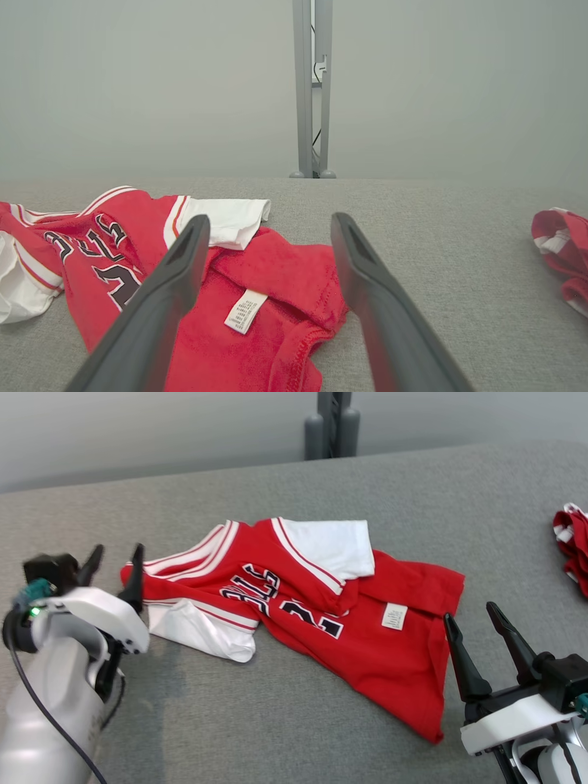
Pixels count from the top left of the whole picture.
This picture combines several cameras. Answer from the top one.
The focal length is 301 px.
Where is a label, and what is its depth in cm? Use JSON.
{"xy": [245, 310], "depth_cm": 20.9}
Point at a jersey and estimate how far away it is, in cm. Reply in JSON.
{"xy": [279, 264], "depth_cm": 22.5}
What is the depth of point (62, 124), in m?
0.76
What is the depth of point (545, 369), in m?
0.18
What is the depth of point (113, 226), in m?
0.29
